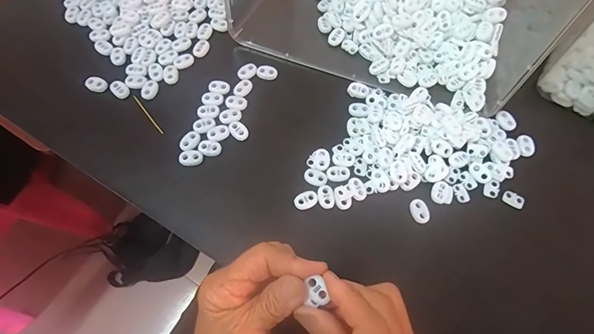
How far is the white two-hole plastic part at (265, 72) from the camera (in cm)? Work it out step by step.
Edges: (256, 72), (277, 73)
Real span ≈ 2.4 cm
Span in the image = √((277 - 256)² + (73 - 72)²) = 21 px
Focal length ≈ 340 px
Depth = focal length · real span / span in the image = 340 · 2.4 / 21 = 38.9 cm
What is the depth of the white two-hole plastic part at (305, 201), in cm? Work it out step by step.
Edges: (293, 200), (318, 200)
Real span ≈ 2.3 cm
Span in the image = 318 - 293 = 25 px
Depth = focal length · real span / span in the image = 340 · 2.3 / 25 = 31.3 cm
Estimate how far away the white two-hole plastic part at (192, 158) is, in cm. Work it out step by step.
Edges: (178, 159), (203, 157)
Real span ≈ 2.4 cm
Span in the image = √((203 - 178)² + (159 - 157)²) = 25 px
Depth = focal length · real span / span in the image = 340 · 2.4 / 25 = 32.6 cm
